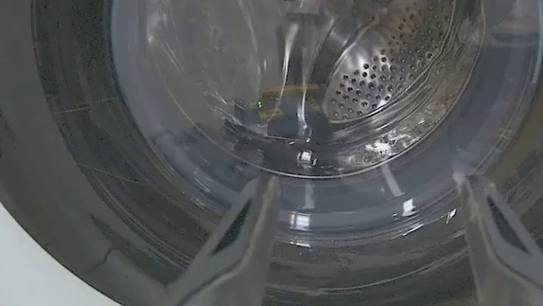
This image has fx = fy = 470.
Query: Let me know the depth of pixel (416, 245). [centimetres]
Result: 38.6
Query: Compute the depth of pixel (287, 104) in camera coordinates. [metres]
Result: 0.395
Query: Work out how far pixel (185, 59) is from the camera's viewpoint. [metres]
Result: 0.372
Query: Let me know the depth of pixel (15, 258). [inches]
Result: 16.8
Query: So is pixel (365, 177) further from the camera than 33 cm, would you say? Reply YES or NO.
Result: YES
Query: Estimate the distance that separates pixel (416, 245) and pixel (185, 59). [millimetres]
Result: 241
